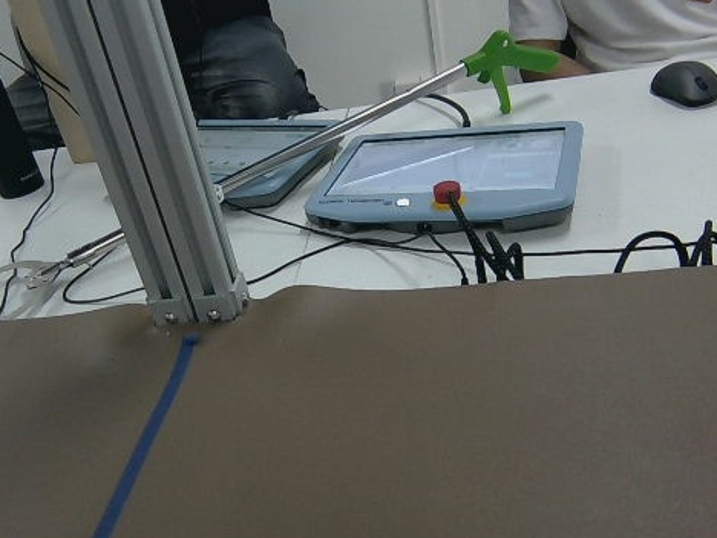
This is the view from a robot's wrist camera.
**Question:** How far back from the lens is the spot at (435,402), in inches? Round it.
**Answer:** about 16 in

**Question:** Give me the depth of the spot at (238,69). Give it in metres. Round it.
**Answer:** about 1.28 m

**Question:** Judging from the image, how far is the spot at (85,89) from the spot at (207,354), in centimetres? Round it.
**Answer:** about 19 cm

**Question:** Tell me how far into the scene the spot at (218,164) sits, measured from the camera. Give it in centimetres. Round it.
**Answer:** about 97 cm

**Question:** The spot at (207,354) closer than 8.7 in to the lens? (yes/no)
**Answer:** no

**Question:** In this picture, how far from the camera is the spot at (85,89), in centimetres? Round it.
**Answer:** about 42 cm

